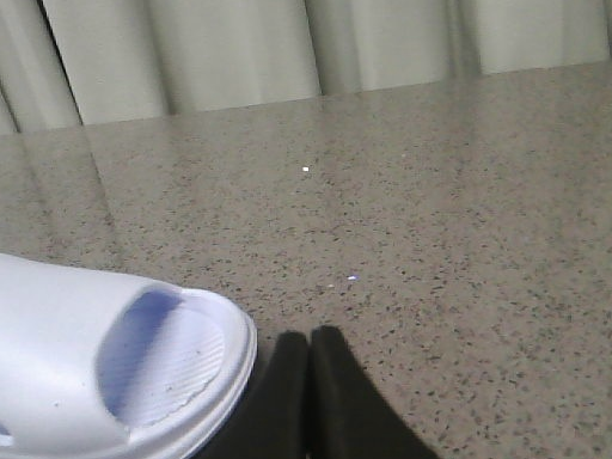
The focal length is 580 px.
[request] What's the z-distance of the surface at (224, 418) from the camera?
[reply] About 19.5 cm from the camera.
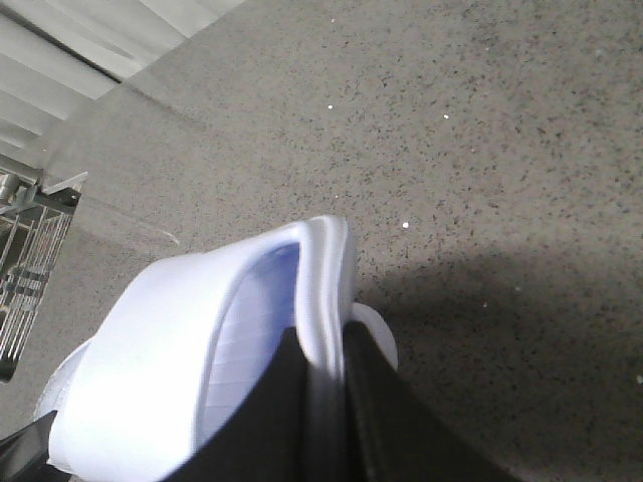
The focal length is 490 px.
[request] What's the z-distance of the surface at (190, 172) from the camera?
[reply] About 56.5 cm from the camera.
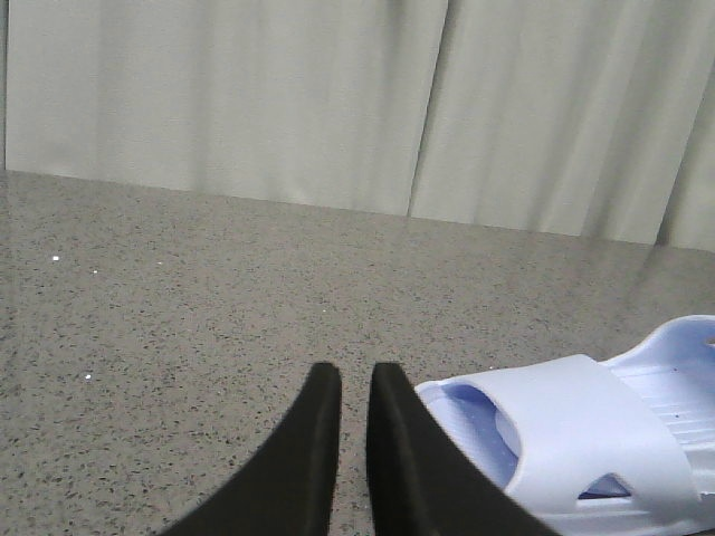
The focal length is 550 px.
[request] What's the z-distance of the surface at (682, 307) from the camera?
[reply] About 58.0 cm from the camera.
